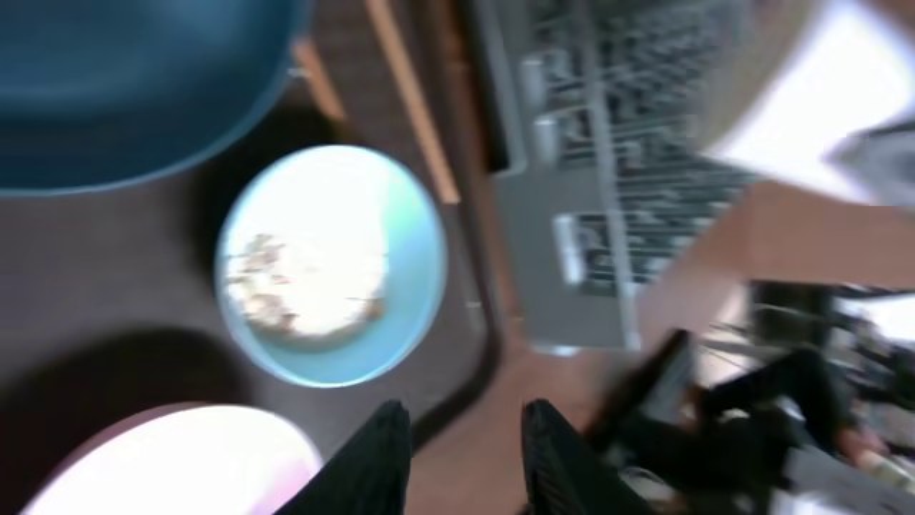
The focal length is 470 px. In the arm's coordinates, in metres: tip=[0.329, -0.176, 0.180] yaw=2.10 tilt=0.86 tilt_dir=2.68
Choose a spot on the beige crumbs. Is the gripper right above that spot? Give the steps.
Beige crumbs: pixel (293, 288)
Going straight down, the gripper lands at: (195, 316)
Offset right in the picture ≈ 0.043 m
Offset up in the picture ≈ 0.013 m
Picture right, in the arm's axes = (cos(yaw), sin(yaw)) = (cos(2.10), sin(2.10)) = (-0.505, 0.863)
Picture up, in the arm's axes = (-sin(yaw), cos(yaw)) = (-0.863, -0.505)
Move = offset right × picture right + offset up × picture up = 0.043 × (-0.505, 0.863) + 0.013 × (-0.863, -0.505) = (-0.033, 0.031) m
Goal = tip + move = (0.329, -0.176) + (-0.033, 0.031) = (0.296, -0.145) m
Distance to move = √((-0.033)² + 0.031²) = 0.045 m
Lined up (within 0.02 m)? 0.045 ≥ 0.02, so no
